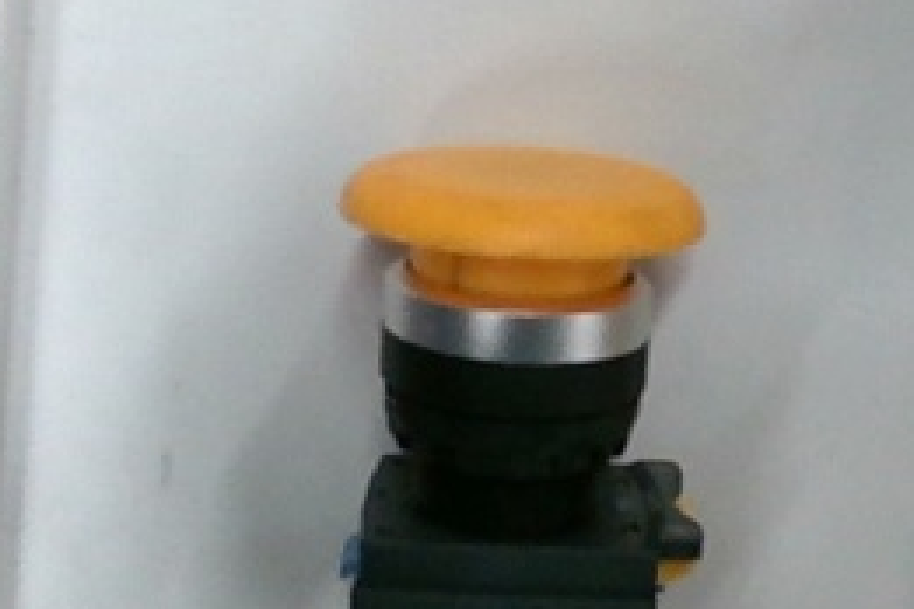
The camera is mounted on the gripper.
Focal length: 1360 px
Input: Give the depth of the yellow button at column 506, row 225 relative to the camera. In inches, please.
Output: About 5.9in.
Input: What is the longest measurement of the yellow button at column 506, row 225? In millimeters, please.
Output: About 41mm.
